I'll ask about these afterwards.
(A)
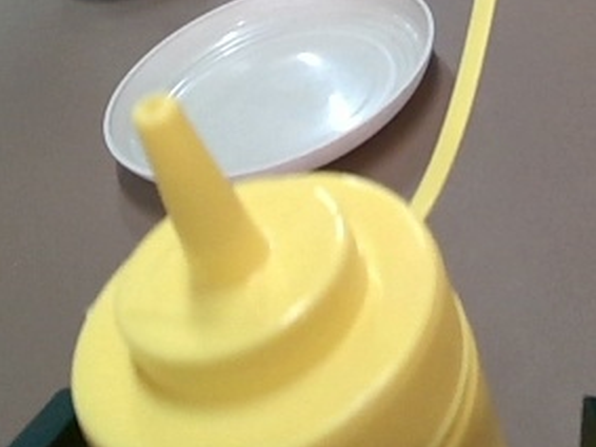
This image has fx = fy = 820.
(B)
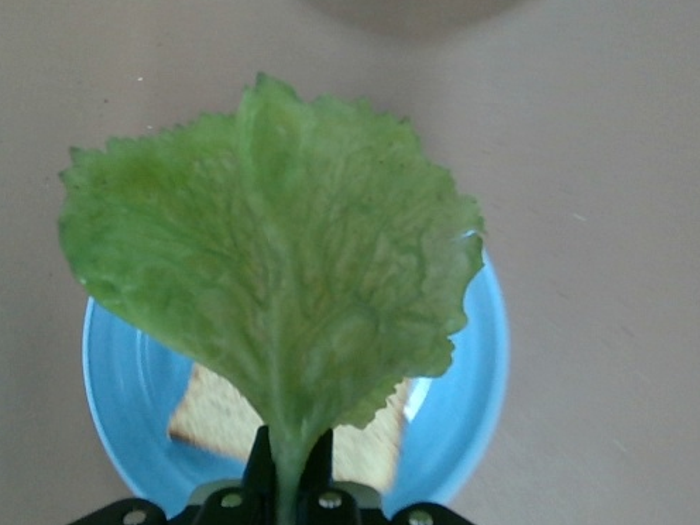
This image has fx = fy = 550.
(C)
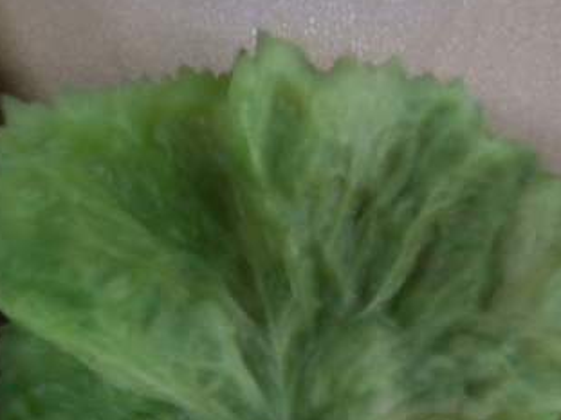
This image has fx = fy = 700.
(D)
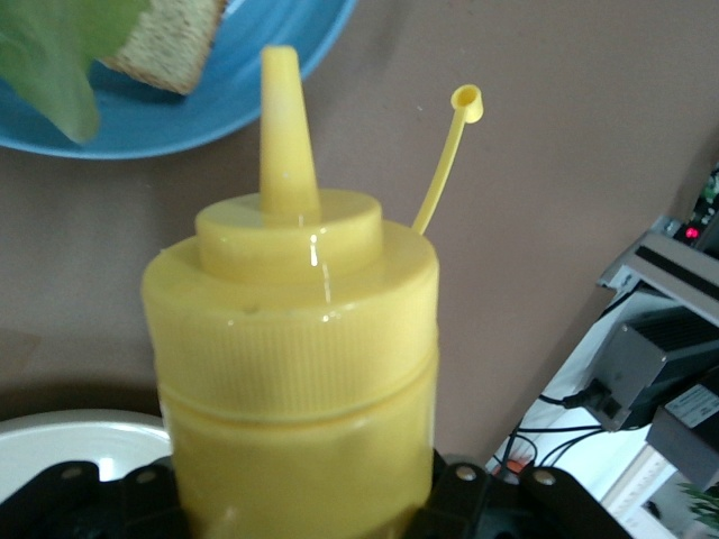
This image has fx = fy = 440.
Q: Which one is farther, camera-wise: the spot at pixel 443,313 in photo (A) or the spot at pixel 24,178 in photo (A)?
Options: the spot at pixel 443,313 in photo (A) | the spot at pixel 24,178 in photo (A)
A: the spot at pixel 24,178 in photo (A)
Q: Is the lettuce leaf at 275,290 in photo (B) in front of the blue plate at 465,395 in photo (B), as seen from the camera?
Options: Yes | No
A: Yes
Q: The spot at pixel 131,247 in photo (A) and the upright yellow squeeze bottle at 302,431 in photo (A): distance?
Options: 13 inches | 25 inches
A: 13 inches
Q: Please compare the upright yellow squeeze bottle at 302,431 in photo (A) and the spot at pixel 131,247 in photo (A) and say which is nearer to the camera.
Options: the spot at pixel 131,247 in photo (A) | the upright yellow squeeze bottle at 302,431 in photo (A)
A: the upright yellow squeeze bottle at 302,431 in photo (A)
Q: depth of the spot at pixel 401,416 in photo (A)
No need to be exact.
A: 4 inches.
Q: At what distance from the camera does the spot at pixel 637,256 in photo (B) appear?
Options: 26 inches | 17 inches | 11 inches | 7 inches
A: 11 inches
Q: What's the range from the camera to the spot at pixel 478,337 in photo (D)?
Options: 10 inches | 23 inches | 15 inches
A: 15 inches
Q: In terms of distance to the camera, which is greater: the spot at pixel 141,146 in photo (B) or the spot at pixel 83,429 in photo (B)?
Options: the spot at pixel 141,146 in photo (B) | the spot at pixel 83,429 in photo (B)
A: the spot at pixel 83,429 in photo (B)
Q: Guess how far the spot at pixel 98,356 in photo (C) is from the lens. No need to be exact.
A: 5 inches.
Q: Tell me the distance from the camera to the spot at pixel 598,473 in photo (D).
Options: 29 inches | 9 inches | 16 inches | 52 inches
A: 29 inches
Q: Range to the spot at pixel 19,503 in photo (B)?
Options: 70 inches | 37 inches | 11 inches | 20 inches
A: 11 inches
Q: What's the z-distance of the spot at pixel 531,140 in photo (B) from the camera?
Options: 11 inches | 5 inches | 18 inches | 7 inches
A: 11 inches
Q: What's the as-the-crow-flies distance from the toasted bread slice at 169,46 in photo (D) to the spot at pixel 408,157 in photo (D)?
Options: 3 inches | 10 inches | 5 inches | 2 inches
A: 5 inches
